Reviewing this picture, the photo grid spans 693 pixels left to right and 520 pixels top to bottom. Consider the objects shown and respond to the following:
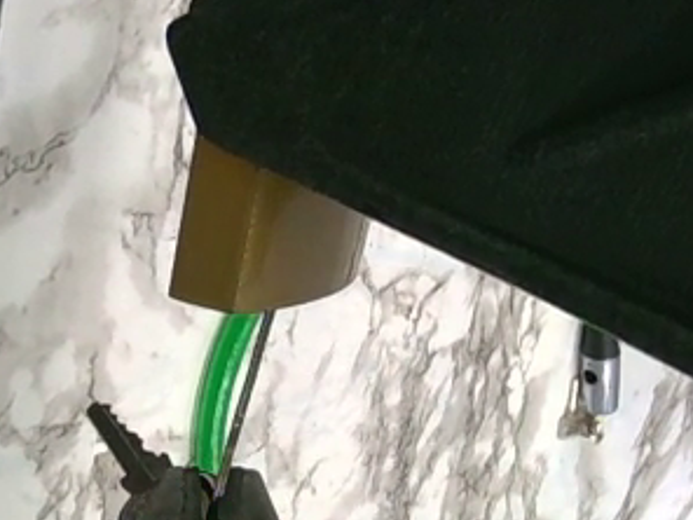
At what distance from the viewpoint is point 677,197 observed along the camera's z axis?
0.08 metres

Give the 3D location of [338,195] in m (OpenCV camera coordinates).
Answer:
(-0.001, -0.006, 0.091)

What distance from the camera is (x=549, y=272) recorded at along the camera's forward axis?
8.5cm

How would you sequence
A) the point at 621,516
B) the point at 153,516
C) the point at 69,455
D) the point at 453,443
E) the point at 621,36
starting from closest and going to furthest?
1. the point at 621,36
2. the point at 153,516
3. the point at 69,455
4. the point at 453,443
5. the point at 621,516

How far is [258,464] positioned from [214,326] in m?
0.08

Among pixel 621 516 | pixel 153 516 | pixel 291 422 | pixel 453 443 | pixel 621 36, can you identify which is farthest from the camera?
pixel 621 516

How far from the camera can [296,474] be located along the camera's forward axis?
1.505 ft

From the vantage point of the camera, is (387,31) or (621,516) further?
(621,516)

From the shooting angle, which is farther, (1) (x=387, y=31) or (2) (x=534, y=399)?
(2) (x=534, y=399)

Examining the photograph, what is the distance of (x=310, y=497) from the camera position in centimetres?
47.0

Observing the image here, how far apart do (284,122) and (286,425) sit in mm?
366

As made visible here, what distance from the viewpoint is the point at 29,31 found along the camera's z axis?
320 mm

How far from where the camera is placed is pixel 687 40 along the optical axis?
0.262ft

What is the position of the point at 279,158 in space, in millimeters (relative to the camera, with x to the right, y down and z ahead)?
(-7, -10, 92)

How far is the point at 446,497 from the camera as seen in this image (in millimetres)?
538

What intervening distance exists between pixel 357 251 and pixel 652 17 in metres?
0.06

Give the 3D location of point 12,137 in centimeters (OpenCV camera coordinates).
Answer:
(-11.9, -4.4, 32.6)

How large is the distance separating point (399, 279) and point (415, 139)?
37.5 centimetres

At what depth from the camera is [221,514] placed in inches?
4.51

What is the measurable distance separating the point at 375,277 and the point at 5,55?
0.671 ft

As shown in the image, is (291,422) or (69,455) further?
(291,422)

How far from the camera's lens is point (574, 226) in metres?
0.09
